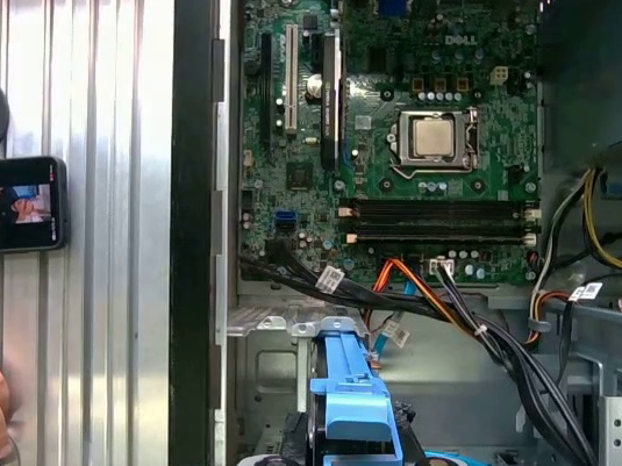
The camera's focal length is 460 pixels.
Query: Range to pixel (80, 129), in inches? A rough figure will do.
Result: Approximately 16 inches.
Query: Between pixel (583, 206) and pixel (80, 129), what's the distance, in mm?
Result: Approximately 422 millimeters.
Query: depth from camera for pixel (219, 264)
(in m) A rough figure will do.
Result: Approximately 0.23 meters.
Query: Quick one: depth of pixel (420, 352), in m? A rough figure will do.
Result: Approximately 0.39 meters.
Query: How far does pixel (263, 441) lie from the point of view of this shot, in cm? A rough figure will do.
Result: Approximately 38 centimeters.
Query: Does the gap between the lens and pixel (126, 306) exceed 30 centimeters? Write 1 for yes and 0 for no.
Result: 1
